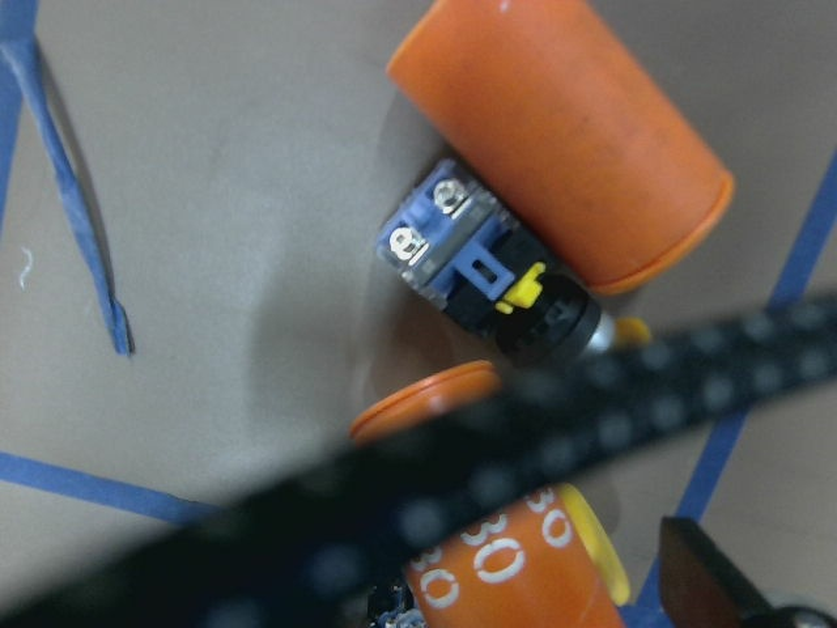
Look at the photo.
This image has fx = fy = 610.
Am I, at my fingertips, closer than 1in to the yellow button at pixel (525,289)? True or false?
false
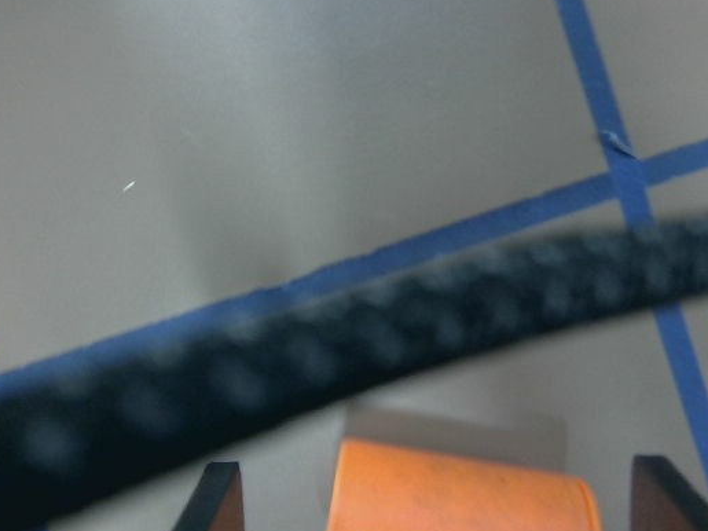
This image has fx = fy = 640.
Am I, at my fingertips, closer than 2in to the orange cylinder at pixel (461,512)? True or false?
true
